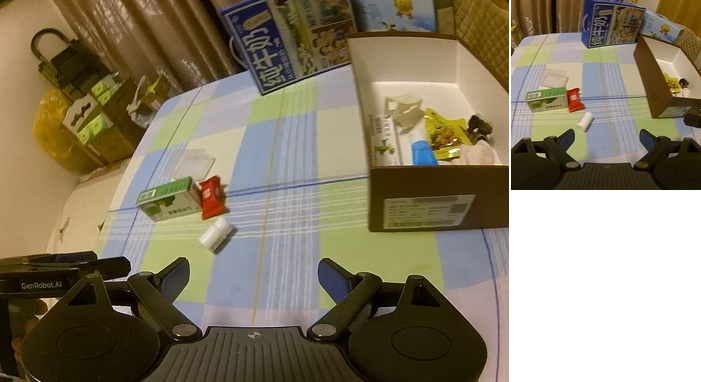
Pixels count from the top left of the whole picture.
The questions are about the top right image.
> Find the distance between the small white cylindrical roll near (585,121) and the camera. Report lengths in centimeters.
approximately 29.0 centimeters
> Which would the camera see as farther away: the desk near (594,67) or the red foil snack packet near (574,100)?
the desk
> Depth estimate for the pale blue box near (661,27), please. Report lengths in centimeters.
approximately 47.3 centimeters
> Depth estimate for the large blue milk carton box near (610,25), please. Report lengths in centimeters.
approximately 45.0 centimeters
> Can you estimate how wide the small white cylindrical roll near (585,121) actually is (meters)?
approximately 0.027 meters
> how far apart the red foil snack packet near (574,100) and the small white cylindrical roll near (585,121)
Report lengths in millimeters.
approximately 74 millimeters
